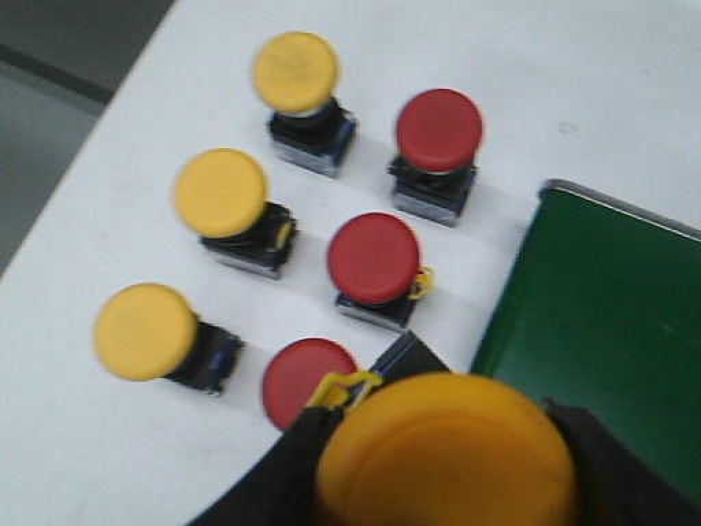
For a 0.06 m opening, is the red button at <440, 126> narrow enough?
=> Yep
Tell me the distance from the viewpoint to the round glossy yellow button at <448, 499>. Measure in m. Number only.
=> 0.093
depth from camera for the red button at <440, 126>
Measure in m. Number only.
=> 0.281
